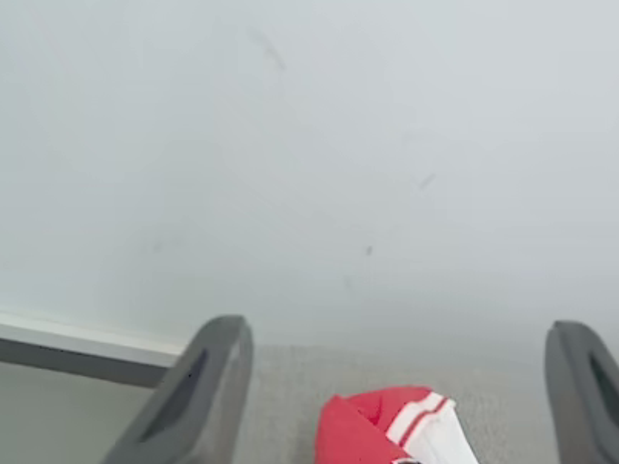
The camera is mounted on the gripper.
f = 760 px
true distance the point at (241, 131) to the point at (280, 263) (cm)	14
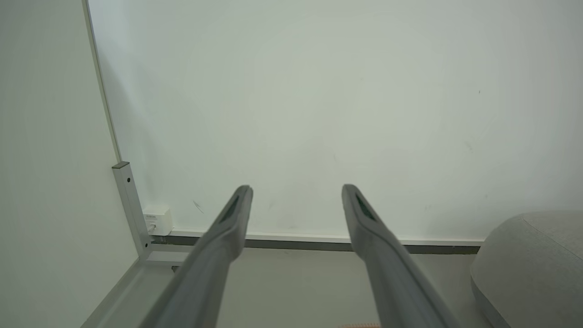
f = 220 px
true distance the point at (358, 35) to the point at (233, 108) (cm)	40
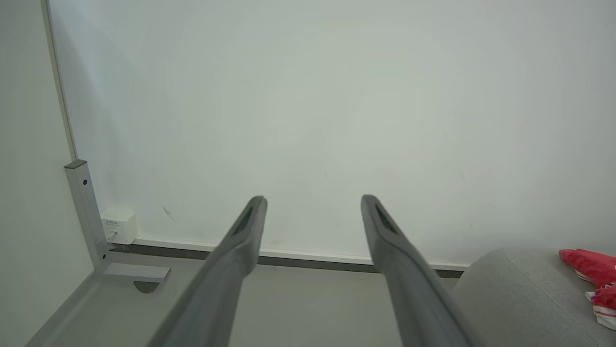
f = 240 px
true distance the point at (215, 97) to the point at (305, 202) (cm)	39
